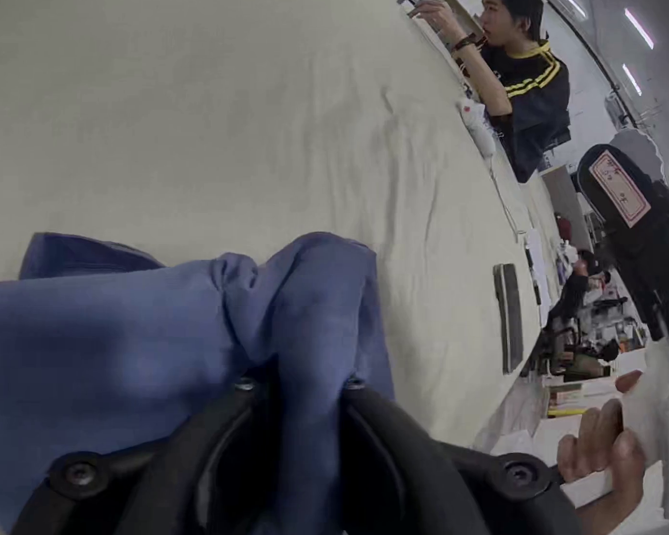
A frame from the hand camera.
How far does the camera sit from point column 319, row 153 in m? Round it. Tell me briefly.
About 0.20 metres from the camera.
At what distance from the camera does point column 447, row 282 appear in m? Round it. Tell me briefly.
Looks like 0.27 metres.
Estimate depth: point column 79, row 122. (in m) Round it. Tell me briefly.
It's about 0.09 metres away.
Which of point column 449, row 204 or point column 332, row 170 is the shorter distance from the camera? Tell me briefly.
Point column 332, row 170, by the look of it.
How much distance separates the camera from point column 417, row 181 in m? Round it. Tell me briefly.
Its depth is about 0.28 metres.
